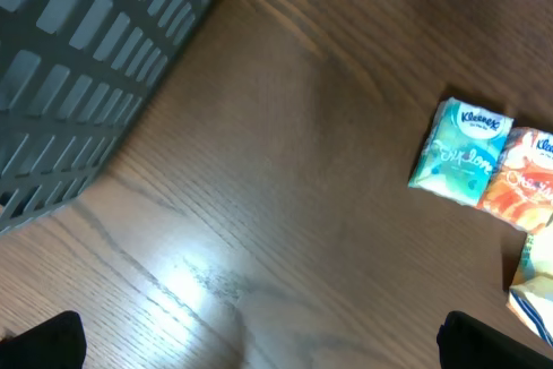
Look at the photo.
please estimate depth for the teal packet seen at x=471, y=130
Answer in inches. Around 11.1 inches.
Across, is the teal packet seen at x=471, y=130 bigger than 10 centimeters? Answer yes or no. No.
